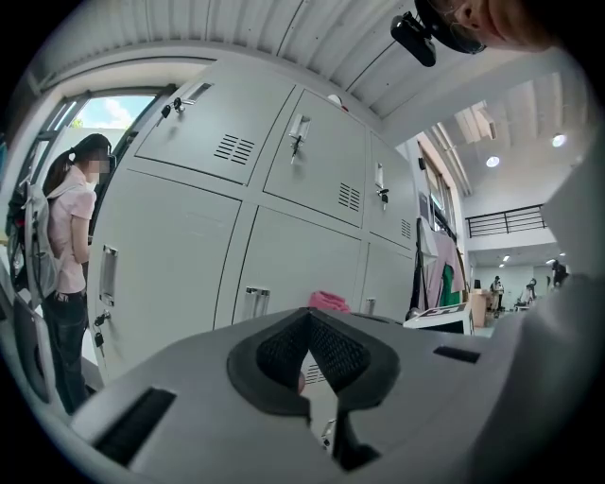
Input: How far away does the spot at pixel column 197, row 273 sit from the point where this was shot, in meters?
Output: Approximately 0.200 meters
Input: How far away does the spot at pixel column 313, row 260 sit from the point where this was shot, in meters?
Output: Approximately 0.291 meters
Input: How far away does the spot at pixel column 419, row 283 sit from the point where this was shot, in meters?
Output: Approximately 0.869 meters
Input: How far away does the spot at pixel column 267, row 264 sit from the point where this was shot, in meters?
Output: Approximately 0.251 meters
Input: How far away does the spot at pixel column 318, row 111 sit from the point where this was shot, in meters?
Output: Approximately 0.345 meters
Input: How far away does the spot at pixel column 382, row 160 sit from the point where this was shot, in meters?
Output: Approximately 0.449 meters
